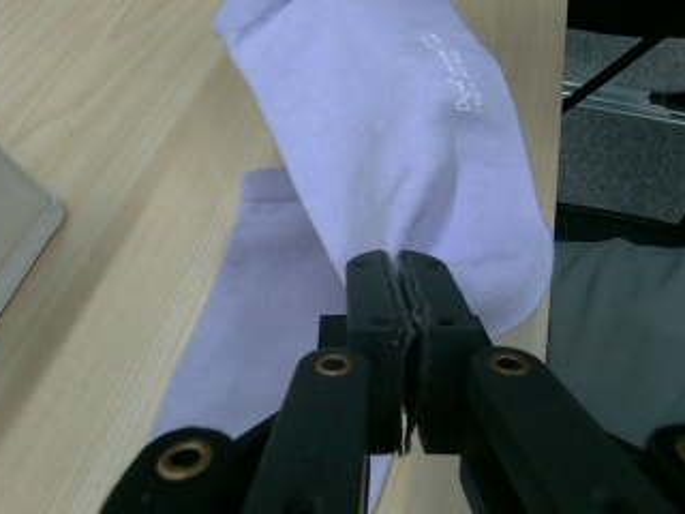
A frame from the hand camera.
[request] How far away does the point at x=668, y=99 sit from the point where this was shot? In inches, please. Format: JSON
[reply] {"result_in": 44.6}
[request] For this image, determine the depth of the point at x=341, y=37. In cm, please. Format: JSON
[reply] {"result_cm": 15.4}
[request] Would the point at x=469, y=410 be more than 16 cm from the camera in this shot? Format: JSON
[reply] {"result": false}
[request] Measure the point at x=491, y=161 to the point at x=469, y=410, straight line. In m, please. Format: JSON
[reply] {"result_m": 0.072}
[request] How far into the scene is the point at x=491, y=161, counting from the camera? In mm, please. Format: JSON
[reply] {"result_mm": 122}
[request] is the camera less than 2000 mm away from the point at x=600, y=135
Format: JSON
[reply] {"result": true}
